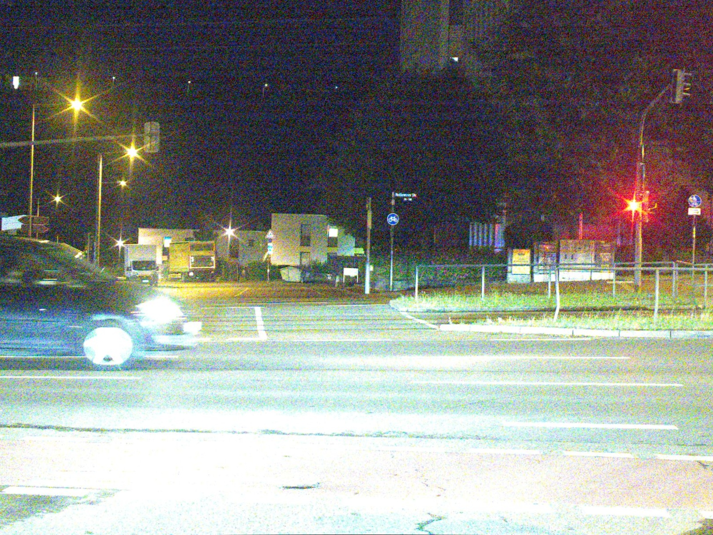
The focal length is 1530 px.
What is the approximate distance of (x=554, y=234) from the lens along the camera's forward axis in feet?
201

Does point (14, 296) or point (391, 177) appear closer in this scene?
point (14, 296)

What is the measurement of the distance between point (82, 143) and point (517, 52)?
1998 centimetres

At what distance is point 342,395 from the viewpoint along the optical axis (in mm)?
15948

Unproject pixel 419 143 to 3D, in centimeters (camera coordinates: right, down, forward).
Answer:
(236, -464, 5766)

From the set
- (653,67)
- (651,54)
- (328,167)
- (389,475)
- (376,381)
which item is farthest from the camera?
(328,167)

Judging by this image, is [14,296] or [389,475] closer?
[389,475]

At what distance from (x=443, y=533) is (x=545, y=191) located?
147ft

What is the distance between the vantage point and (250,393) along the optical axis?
1582 cm

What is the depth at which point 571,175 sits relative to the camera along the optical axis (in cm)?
5239

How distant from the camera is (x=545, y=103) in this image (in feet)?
170

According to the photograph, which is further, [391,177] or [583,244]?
[391,177]

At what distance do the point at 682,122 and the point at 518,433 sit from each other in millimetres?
44097

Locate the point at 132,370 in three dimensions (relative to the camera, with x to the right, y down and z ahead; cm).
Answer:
(-271, 124, 1845)

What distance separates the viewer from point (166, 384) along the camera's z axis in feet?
54.6

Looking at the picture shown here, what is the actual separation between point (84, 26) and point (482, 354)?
11.2 meters

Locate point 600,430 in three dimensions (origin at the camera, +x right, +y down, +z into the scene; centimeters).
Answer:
(213, 141, 1334)

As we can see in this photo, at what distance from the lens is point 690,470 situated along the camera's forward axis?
36.3ft

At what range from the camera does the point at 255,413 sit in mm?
14186

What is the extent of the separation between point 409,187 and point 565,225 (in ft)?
26.8

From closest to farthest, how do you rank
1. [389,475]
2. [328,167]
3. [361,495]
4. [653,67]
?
[361,495]
[389,475]
[653,67]
[328,167]

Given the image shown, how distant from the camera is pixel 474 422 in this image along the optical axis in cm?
1379

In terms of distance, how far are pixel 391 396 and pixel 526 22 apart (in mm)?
40344
